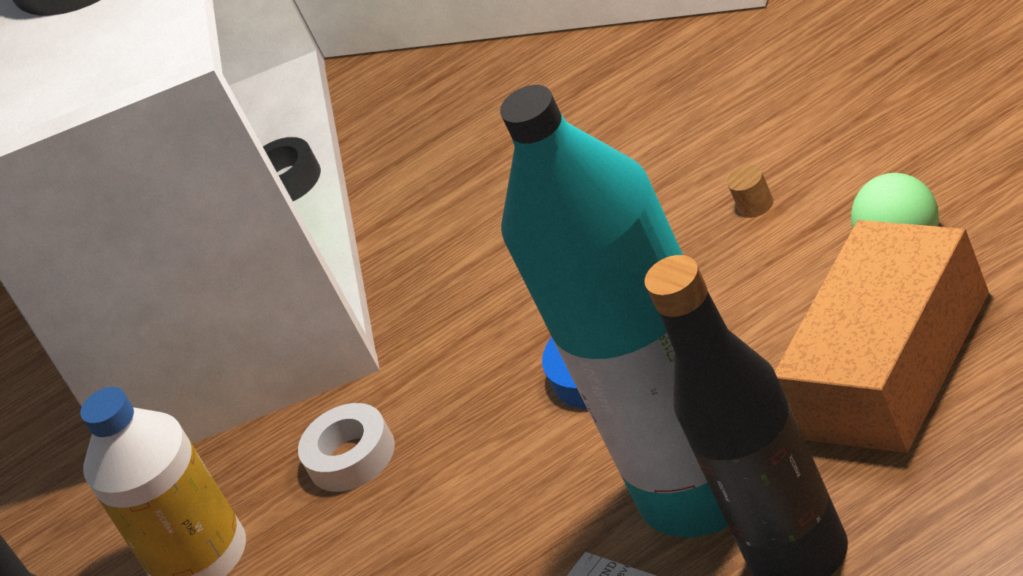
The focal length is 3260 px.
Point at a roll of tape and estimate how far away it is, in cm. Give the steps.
Position in the image: (354, 460)
Edges: (306, 470), (386, 424)
Apparent size = sqrt((386 - 306)^2 + (470 - 424)^2) = 92 px
Real size ≈ 5.8 cm
Distance from the camera = focal length * real size / apparent size = 3260 * 5.8 / 92 = 205.5 cm
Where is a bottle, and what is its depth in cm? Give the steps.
Position in the image: (744, 434)
Edges: (689, 443), (786, 399)
Apparent size = sqrt((786 - 689)^2 + (443 - 399)^2) = 107 px
Real size ≈ 5.9 cm
Distance from the camera = focal length * real size / apparent size = 3260 * 5.9 / 107 = 179.8 cm
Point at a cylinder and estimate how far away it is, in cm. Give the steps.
Position in the image: (750, 191)
Edges: (740, 167), (760, 214)
Apparent size = sqrt((760 - 740)^2 + (214 - 167)^2) = 51 px
Real size ≈ 3.3 cm
Distance from the camera = focal length * real size / apparent size = 3260 * 3.3 / 51 = 210.9 cm
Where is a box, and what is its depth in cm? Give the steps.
Position in the image: (882, 335)
Edges: (825, 442), (935, 227)
Apparent size = sqrt((935 - 825)^2 + (442 - 227)^2) = 242 px
Real size ≈ 14.7 cm
Distance from the camera = focal length * real size / apparent size = 3260 * 14.7 / 242 = 198.0 cm
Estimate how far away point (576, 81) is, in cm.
229.6
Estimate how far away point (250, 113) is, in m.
2.382
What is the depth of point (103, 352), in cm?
210.5
